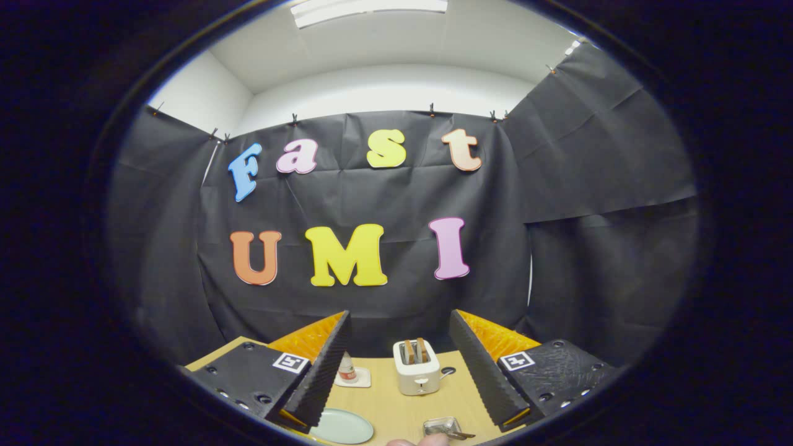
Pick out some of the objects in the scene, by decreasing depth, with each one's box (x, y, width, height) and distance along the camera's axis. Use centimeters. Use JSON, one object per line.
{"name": "yellow letter", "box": [441, 129, 41, 42], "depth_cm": 97.3}
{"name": "yellow letter", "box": [367, 129, 39, 39], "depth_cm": 93.6}
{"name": "pink letter a", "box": [276, 139, 42, 35], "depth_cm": 88.8}
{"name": "purple letter I", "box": [428, 217, 42, 63], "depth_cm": 86.7}
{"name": "yellow letter", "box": [305, 224, 82, 63], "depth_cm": 84.1}
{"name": "blue letter F", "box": [229, 143, 32, 60], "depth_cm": 83.3}
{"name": "yellow letter", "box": [230, 231, 51, 55], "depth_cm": 77.4}

